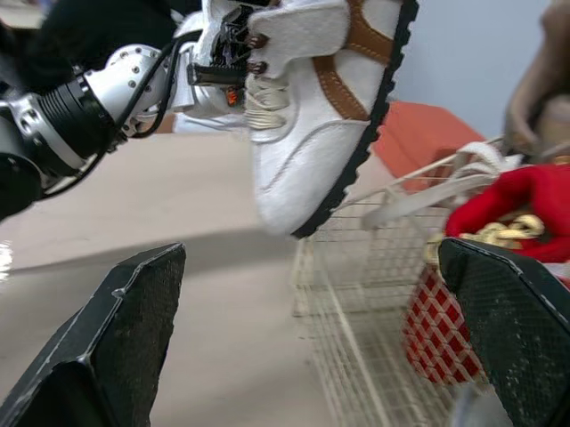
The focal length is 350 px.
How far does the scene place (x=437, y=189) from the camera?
0.759ft

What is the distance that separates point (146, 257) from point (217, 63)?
0.564 feet

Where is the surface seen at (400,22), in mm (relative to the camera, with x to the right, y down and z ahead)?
(52, -85, 150)

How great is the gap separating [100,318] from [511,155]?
10.19 inches

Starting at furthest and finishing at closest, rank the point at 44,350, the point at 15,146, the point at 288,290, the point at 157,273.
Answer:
the point at 288,290 > the point at 15,146 > the point at 157,273 > the point at 44,350

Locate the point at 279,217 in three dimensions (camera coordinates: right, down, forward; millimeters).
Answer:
(-2, 1, 186)

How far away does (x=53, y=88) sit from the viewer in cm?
25.4

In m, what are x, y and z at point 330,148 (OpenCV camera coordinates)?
(0.024, -0.034, 0.173)

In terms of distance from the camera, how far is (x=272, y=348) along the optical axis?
296 millimetres

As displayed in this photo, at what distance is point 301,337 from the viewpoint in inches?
12.08

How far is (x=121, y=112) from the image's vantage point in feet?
0.87

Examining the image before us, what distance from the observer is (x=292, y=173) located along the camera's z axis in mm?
180

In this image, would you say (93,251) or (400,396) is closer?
(400,396)

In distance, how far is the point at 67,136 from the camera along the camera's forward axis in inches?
9.99

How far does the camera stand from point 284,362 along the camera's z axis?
0.938 ft

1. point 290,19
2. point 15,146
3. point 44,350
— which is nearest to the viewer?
point 44,350

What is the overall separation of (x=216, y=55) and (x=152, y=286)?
0.18 meters

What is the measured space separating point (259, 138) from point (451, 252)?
119mm

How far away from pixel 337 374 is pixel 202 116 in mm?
242

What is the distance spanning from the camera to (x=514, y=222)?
0.18 metres

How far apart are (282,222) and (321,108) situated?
62 millimetres

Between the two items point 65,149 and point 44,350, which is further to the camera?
point 65,149
